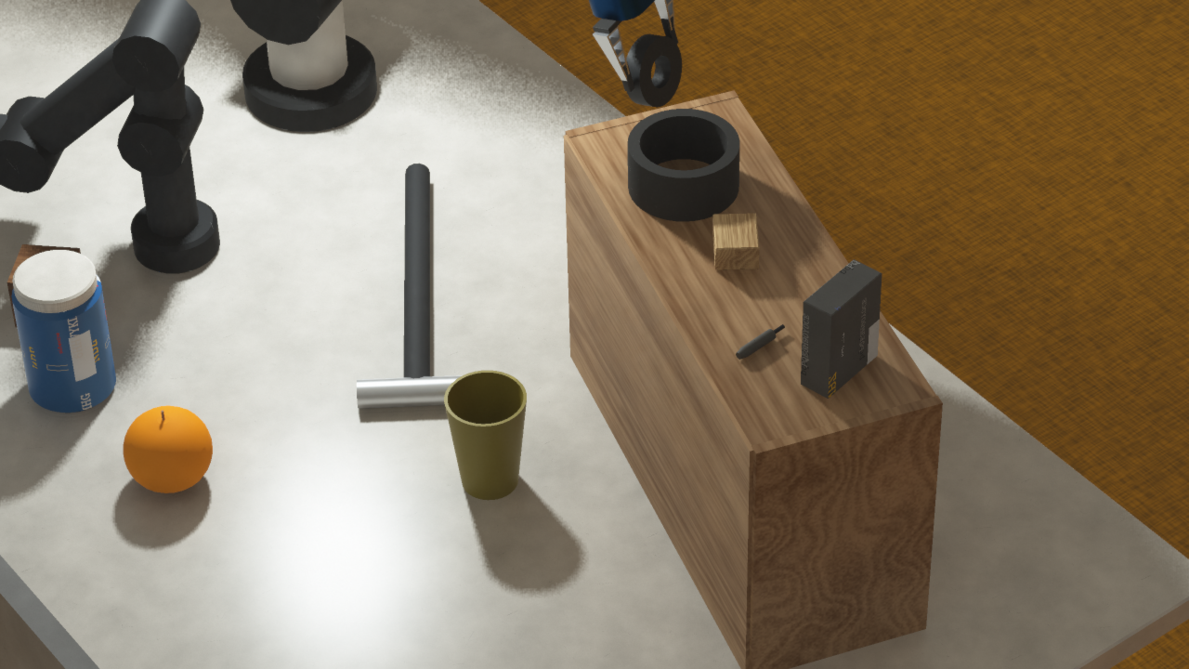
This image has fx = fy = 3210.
In this image, which is closer: the spot at (407, 194) or the block @ (736, 242)?
=> block @ (736, 242)
Depth estimate for the jar @ (63, 331), please. Give it in m.
=> 2.91
Check if the spot at (285, 56) is closer to camera than the box @ (841, 328). Answer yes or no.
=> No.
How much is the distance from the block @ (736, 242) to the box @ (841, 328) in m?
=> 0.18
What is the distance between the camera and the plug @ (758, 343) in m?
=> 2.63
